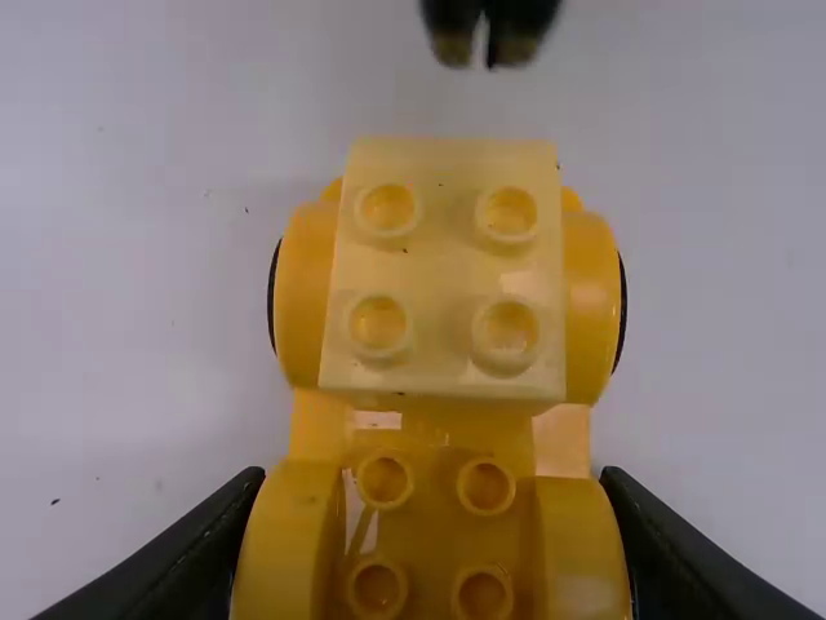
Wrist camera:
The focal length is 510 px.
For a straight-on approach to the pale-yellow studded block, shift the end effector 0.003 m to the right and 0.043 m up.
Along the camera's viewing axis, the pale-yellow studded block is 0.070 m out.
